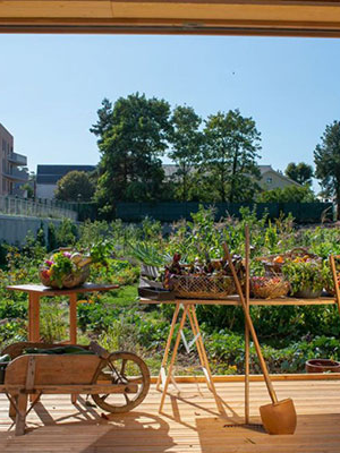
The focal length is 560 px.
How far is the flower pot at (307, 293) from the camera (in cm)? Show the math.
Edge pixels: (292, 293), (321, 293)
Actual size ≈ 18.5 cm
Apparent size = 321 - 292 = 29 px
Depth = focal length × actual size / apparent size = 560 × 18.5 / 29 = 357.2 cm
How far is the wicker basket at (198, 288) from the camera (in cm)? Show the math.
Edge pixels: (169, 286), (235, 287)
Actual size ≈ 38.2 cm
Apparent size = √((235 - 169)² + (287 - 286)²) = 66 px
Depth = focal length × actual size / apparent size = 560 × 38.2 / 66 = 324.1 cm
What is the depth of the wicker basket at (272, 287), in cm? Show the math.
Edge pixels: (249, 288), (289, 287)
Actual size ≈ 24.1 cm
Apparent size = √((289 - 249)² + (288 - 287)²) = 40 px
Depth = focal length × actual size / apparent size = 560 × 24.1 / 40 = 337.4 cm
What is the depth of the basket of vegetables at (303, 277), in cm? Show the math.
Edge pixels: (282, 271), (324, 271)
Actual size ≈ 26.4 cm
Apparent size = 324 - 282 = 42 px
Depth = focal length × actual size / apparent size = 560 × 26.4 / 42 = 352.0 cm
